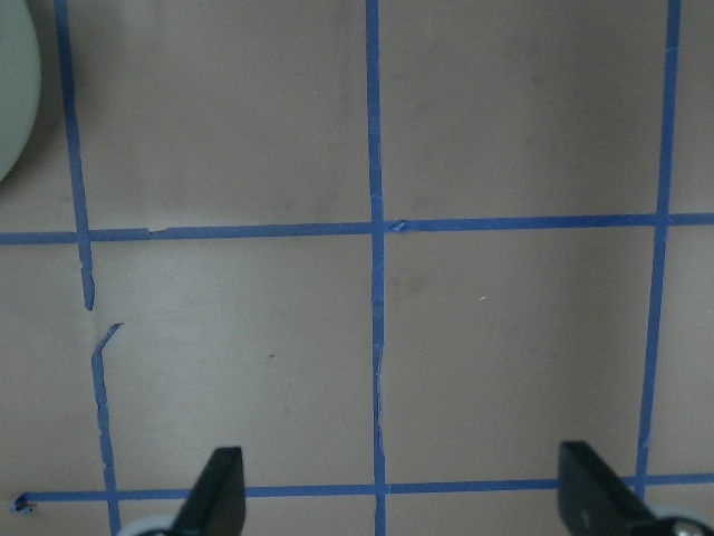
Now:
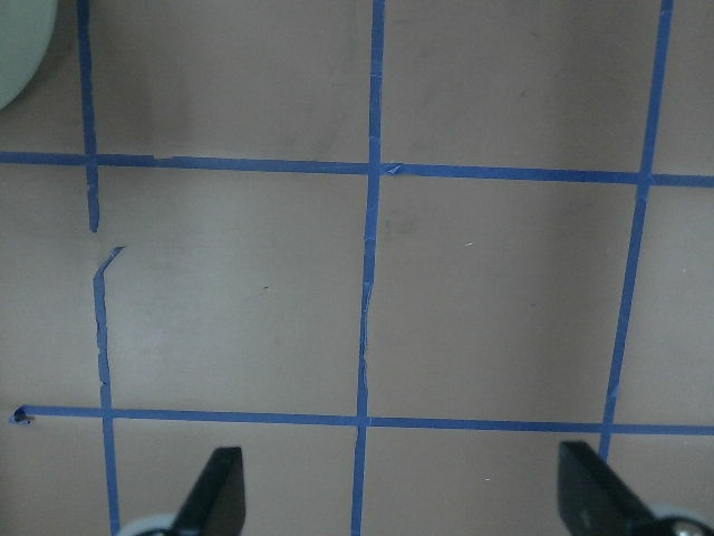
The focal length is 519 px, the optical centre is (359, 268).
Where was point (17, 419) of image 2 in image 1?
[18, 507]
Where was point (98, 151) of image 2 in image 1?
[90, 227]
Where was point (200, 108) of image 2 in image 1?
[193, 177]
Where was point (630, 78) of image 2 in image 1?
[639, 118]
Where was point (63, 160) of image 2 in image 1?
[54, 238]
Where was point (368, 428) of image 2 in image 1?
[387, 496]
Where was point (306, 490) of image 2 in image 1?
out of view
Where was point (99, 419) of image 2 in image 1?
[104, 502]
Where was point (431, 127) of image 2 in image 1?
[434, 181]
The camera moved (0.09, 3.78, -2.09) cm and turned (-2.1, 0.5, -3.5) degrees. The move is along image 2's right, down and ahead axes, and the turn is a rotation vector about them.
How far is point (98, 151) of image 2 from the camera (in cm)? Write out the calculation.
Match in image 1: (90, 227)
Lens distortion: small
Without the rotation = (90, 227) rotated by (2.1, -0.5, 3.5) degrees = (87, 191)
Parallax in y = 191 - 151 = 40 px
Pixels from centre = 191 - 268 = -77 px
Depth = (focal length * move down - pixels from centre * move ahead) / parallax = (519 * 3.78 - (-77) * (-2.09)) / 40 = (1961.82 - 160.93) / 40 = 1800.89 / 40 = 45.0 cm
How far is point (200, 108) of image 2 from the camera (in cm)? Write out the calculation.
Match in image 1: (193, 177)
Lens distortion: small
Without the rotation = (193, 177) rotated by (2.1, -0.5, 3.5) degrees = (193, 147)
Parallax in y = 147 - 108 = 39 px
Pixels from centre = 147 - 268 = -121 px
Depth = (focal length * move down - pixels from centre * move ahead) / parallax = (519 * 3.78 - (-121) * (-2.09)) / 39 = (1961.82 - 252.89) / 39 = 1708.93 / 39 = 43.8 cm
